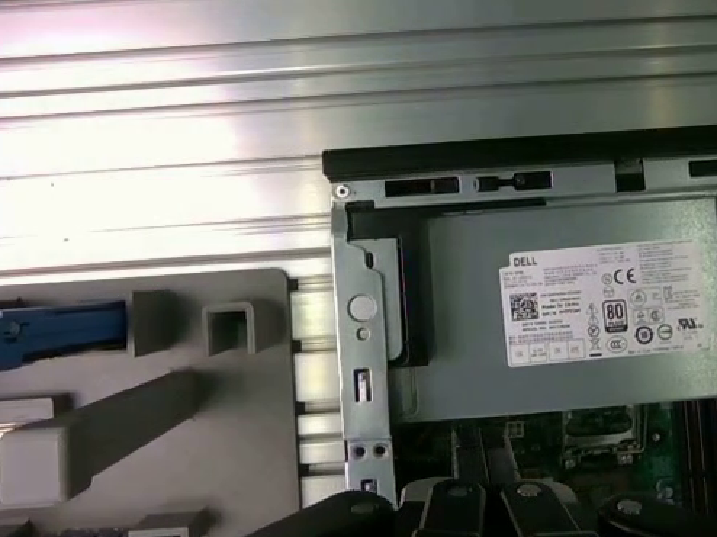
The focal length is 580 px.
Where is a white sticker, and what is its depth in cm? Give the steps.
Position in the image: (591, 302)
Opposite edges: (502, 310), (703, 293)
Apparent size = √((703 − 502)² + (310 − 293)²) = 202 px
Real size ≈ 7.7 cm
Distance = focal length × real size ÷ apparent size = 580 × 7.7 ÷ 202 = 22.1 cm
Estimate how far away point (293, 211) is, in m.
0.375
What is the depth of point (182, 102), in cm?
37.8
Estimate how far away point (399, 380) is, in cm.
21.2
